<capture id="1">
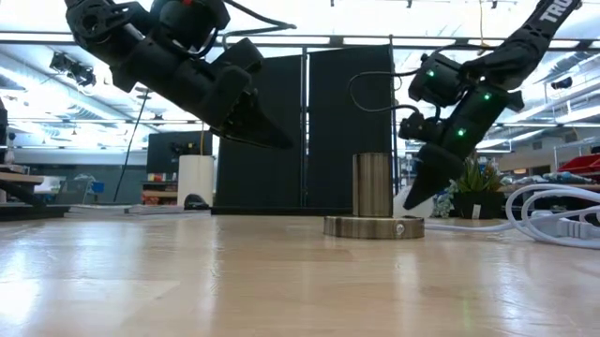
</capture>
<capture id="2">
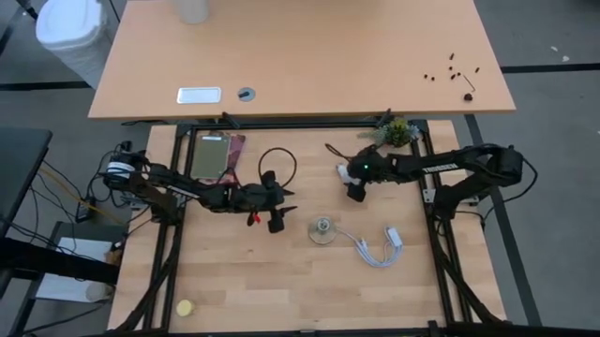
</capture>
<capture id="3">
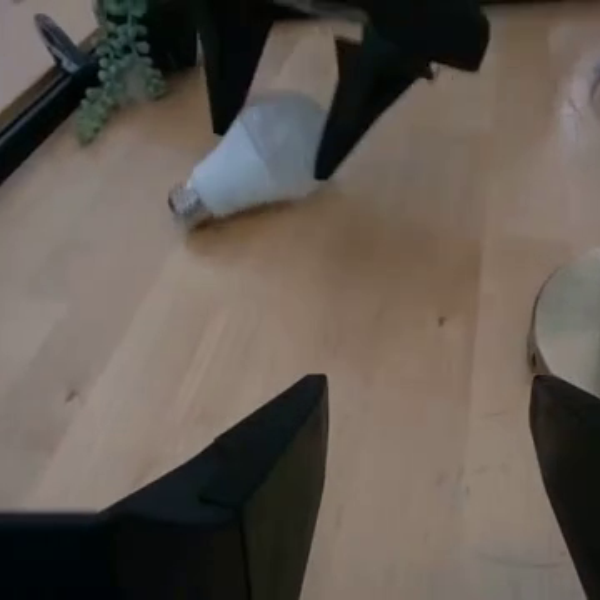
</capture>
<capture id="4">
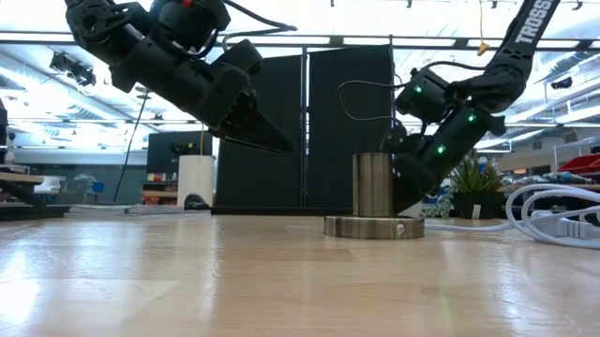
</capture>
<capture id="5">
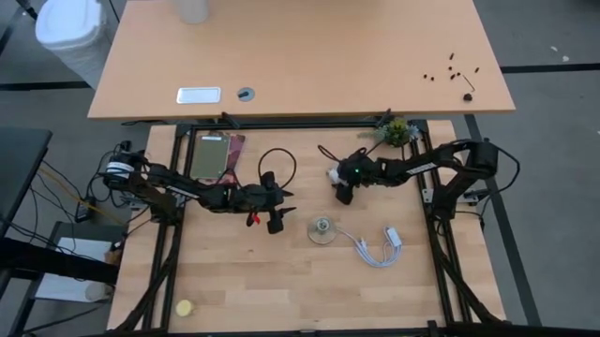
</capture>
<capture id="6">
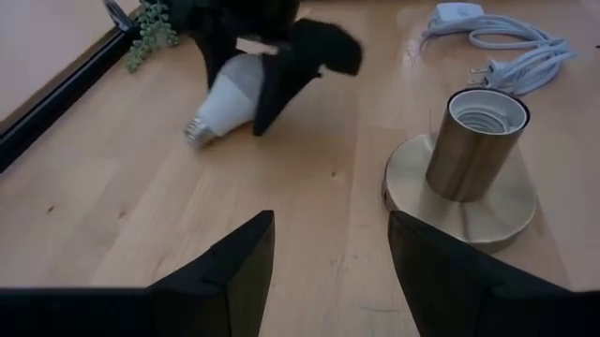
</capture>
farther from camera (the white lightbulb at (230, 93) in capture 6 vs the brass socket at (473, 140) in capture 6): The white lightbulb
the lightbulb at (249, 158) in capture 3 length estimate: 0.086 m
